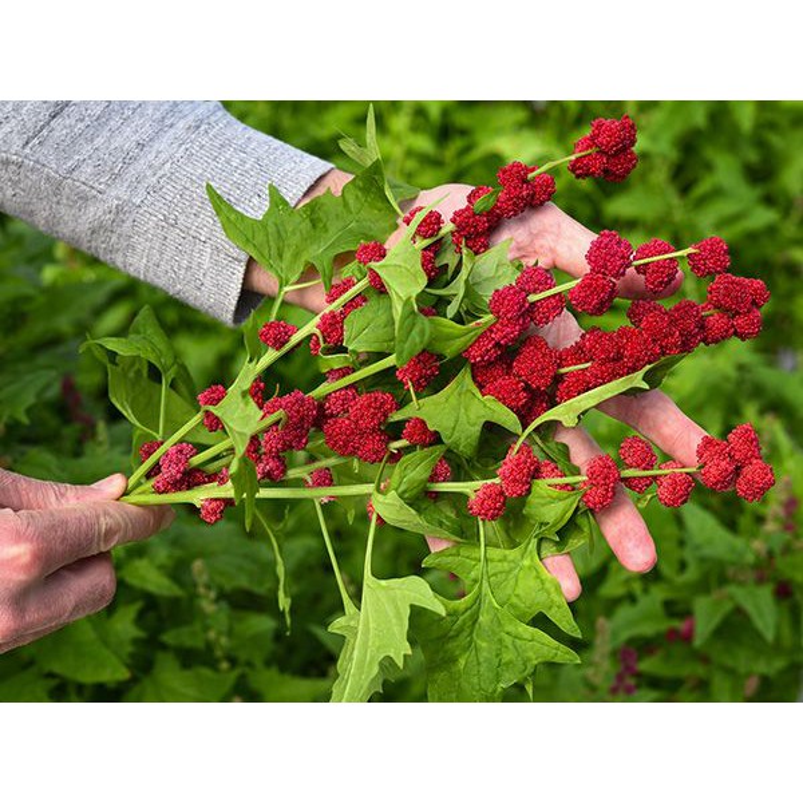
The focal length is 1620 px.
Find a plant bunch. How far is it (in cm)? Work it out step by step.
Position in the image: (438, 404)
Edge pixels: (138, 458), (759, 329)
Size in pixels = √((759 - 138)² + (458 - 329)²) = 634 px
Real size ≈ 24.0 cm
Distance from the camera = focal length · real size / size in pixels = 1620 · 24.0 / 634 = 61.3 cm
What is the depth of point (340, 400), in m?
0.615
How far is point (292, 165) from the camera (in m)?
0.742
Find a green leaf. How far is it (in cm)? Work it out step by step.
Position in the image: (311, 226)
Edge pixels: (232, 241), (395, 209)
Size in pixels = √((395 - 232)² + (241 - 209)²) = 166 px
Real size ≈ 6.5 cm
Distance from the camera = focal length · real size / size in pixels = 1620 · 6.5 / 166 = 63.4 cm
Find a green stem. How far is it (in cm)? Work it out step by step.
Position in the image: (333, 560)
Edge pixels: (316, 502), (348, 612)
Size in pixels = √((348 - 316)² + (612 - 502)²) = 115 px
Real size ≈ 4.4 cm
Distance from the camera = focal length · real size / size in pixels = 1620 · 4.4 / 115 = 62.0 cm
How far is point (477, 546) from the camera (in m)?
0.627
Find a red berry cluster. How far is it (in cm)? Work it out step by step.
Position in the image: (499, 204)
Edge pixels: (453, 240), (546, 173)
Size in pixels = √((546 - 453)² + (240 - 173)²) = 115 px
Real size ≈ 4.5 cm
Distance from the camera = focal length · real size / size in pixels = 1620 · 4.5 / 115 = 63.4 cm
